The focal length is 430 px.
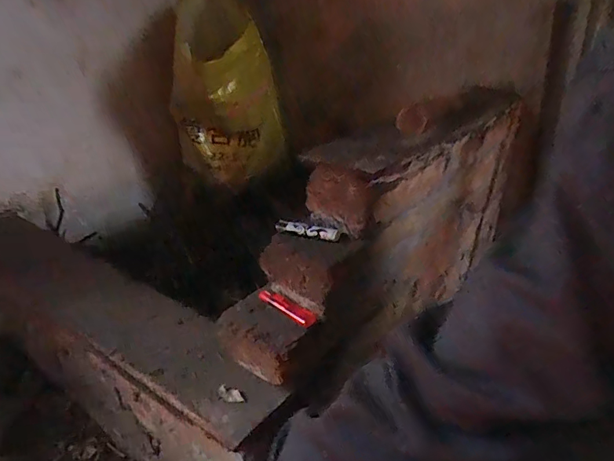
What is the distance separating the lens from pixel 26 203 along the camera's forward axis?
3.376 ft

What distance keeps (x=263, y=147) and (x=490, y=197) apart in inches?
23.24

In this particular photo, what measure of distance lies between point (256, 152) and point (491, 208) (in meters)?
0.599

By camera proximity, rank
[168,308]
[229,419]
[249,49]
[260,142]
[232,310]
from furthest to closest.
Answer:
[260,142], [249,49], [168,308], [232,310], [229,419]

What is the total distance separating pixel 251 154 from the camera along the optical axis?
3.774 feet

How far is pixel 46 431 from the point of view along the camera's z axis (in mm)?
864

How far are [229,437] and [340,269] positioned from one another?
224mm

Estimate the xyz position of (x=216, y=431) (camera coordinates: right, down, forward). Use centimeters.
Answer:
(-10.0, 22.2, 47.9)

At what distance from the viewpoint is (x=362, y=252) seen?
54.5cm

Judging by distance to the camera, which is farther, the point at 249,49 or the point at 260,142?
the point at 260,142

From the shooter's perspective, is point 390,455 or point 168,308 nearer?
point 390,455

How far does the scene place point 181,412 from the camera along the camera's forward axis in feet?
1.716

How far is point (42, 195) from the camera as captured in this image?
1033 mm

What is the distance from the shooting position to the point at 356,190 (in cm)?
52.7

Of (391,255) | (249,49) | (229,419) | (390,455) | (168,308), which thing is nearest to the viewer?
(390,455)

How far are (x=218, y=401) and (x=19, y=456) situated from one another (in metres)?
0.556

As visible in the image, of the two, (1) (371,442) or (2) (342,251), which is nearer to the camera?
(1) (371,442)

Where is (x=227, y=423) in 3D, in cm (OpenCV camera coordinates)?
(-8.9, 21.5, 48.3)

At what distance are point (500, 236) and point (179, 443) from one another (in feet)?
2.715

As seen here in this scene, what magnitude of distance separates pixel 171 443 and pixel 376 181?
1.594ft

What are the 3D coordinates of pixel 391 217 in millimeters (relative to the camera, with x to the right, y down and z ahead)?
(112, -17, 573)

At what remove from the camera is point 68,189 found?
48.46 inches

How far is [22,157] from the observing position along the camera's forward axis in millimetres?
1101
